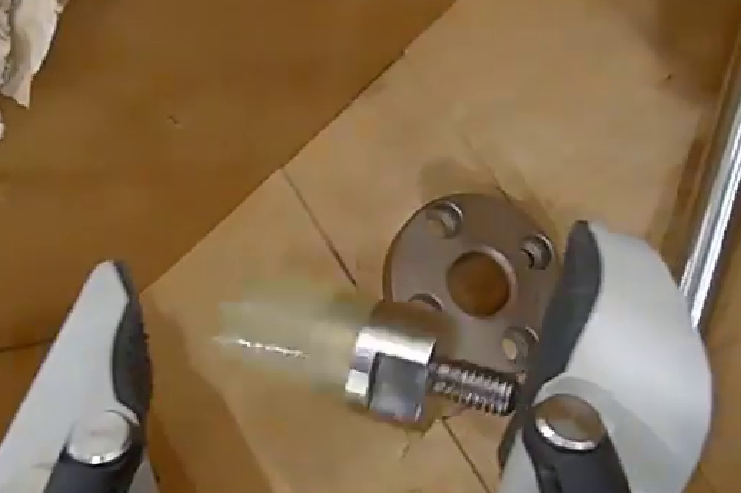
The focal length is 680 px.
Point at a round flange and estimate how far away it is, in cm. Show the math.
Location: (477, 260)
Opposite edges: (444, 349), (496, 194)
Span in pixels = √((496 − 444)² + (349 − 194)²) = 163 px
True span ≈ 5.2 cm
Distance = focal length × true span / span in pixels = 680 × 5.2 / 163 = 21.7 cm
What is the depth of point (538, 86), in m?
0.212
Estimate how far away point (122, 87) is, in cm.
15.6
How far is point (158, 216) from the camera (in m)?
0.229
